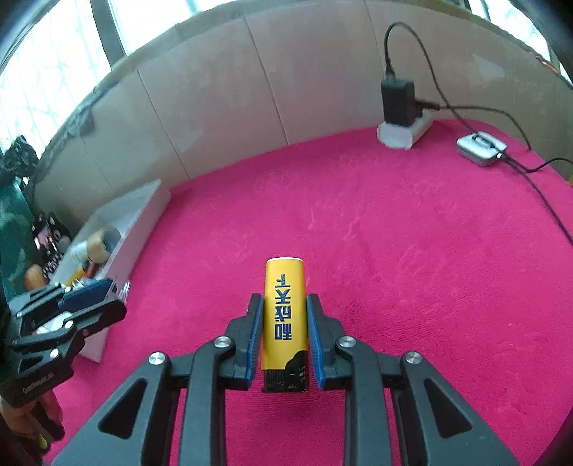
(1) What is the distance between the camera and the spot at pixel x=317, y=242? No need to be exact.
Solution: 19 cm
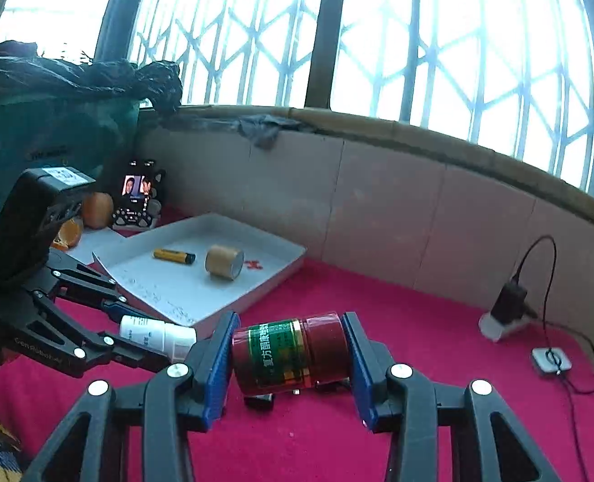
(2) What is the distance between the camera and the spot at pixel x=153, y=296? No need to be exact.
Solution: 37 cm
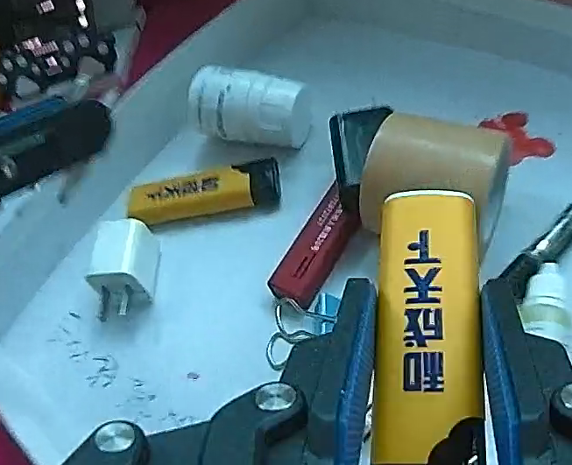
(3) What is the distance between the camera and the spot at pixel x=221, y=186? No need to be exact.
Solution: 25 cm
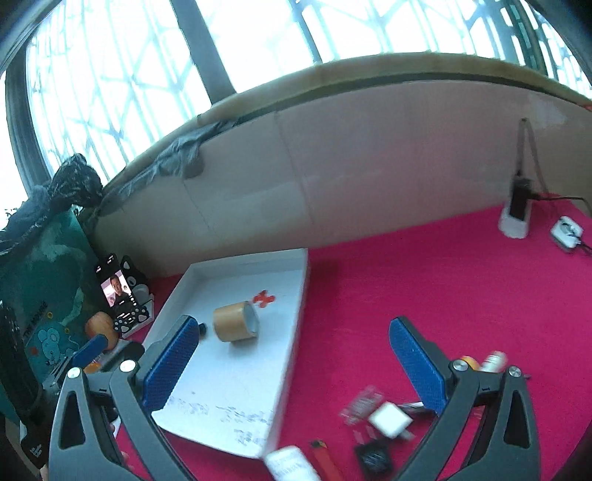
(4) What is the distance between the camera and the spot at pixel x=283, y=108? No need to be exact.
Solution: 29 cm
